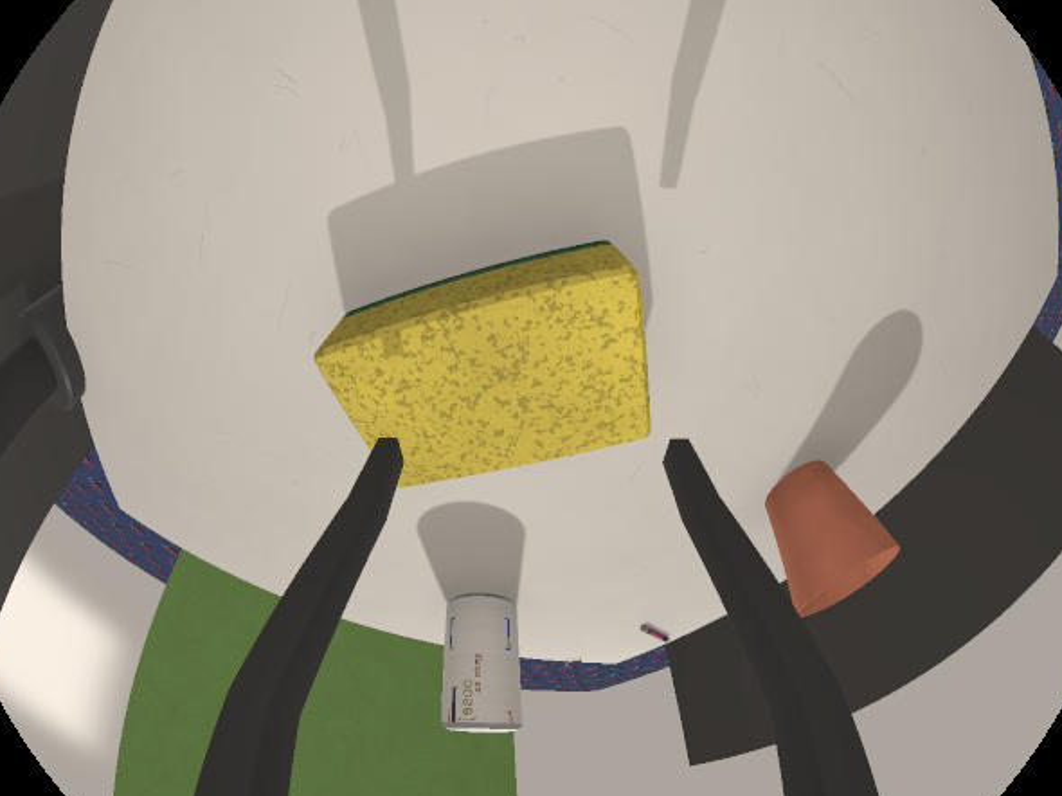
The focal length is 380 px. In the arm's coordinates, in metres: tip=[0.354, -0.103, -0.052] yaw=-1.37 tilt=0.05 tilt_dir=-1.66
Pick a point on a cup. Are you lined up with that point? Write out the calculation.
Cup: pixel (825, 537)
Spot straight below the gripper: (530, 405)
Offset right in the image ~ 0.186 m
Offset up in the image ~ -0.091 m
Image right, in the arm's axes = (cos(yaw), sin(yaw)) = (cos(-1.37), sin(-1.37)) = (0.199, -0.980)
Image up, in the arm's axes = (-sin(yaw), cos(yaw)) = (0.980, 0.199)
Move = offset right * image right + offset up * image up = 0.186 * (0.199, -0.980) + (-0.091) * (0.980, 0.199) = (-0.052, -0.200) m
New position = tip + move = (0.354, -0.103) + (-0.052, -0.200) = (0.302, -0.303) m
Distance to move = sqrt((-0.052)**2 + (-0.200)**2) = 0.207 m
Lined up (within 0.02 m)? 0.207 >= 0.02, so no
